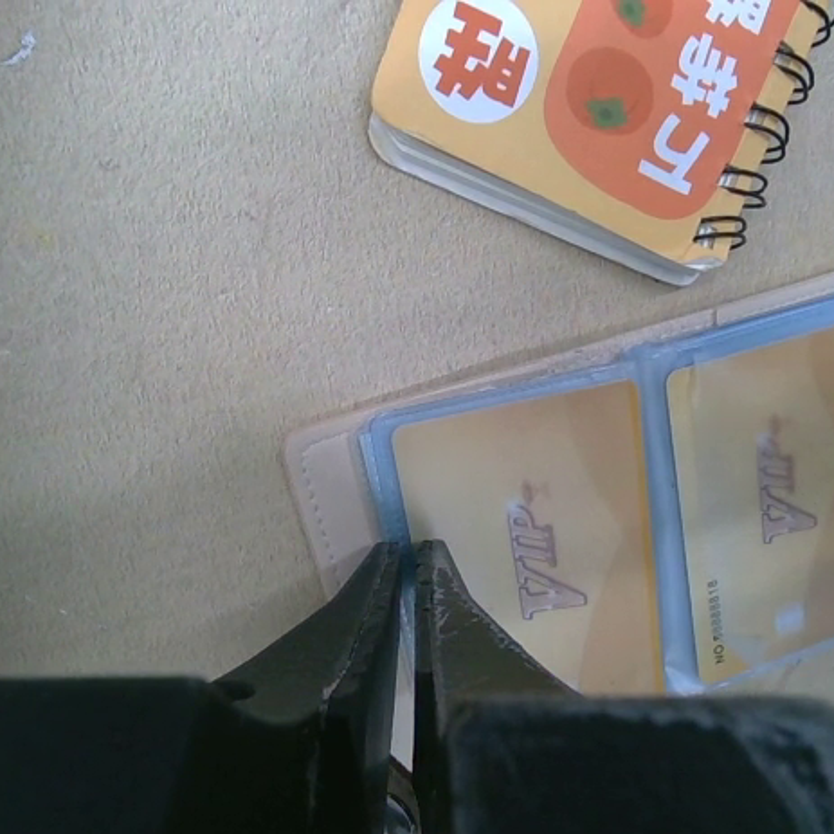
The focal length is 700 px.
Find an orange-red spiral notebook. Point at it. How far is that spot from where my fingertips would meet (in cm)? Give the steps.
Where the fingertips would meet: pixel (409, 556), depth ≈ 14.8 cm
Orange-red spiral notebook: pixel (616, 125), depth ≈ 13.4 cm
Ahead = object depth - fingertip depth = 13.4 - 14.8 = -1.4 cm
Right of the fingertips ≈ 4.1 cm
Down from the fingertips ≈ -8.5 cm
Straight-line distance = √(ahead² + right² + down²) = √((-1.4)² + 4.1² + (-8.5)²) = 9.5 cm
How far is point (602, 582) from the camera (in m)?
0.168
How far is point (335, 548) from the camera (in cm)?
15.0
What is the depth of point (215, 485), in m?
0.140
